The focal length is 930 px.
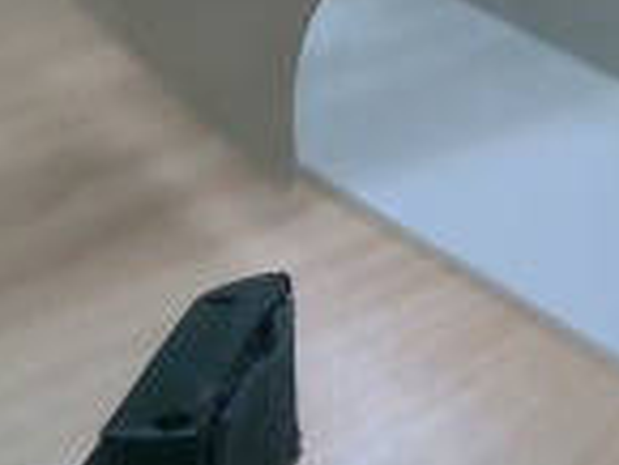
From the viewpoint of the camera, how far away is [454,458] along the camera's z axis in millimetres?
160

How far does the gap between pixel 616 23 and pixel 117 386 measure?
6.18 inches

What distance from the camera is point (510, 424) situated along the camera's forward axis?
166 mm

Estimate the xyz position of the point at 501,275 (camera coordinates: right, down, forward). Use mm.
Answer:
(41, 9, 192)

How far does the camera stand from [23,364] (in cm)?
16.9

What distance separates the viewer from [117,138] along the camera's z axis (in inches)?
8.38

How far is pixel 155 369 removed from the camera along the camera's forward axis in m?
0.085

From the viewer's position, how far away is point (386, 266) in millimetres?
192

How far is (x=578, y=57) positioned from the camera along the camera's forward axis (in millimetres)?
251

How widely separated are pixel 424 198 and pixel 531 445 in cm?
6.6

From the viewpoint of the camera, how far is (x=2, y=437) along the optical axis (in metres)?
0.158

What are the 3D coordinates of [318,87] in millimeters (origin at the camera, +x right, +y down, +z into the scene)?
(3, -35, 232)

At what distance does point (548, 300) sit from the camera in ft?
0.616

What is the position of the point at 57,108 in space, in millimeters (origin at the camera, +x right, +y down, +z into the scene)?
(-55, -27, 218)
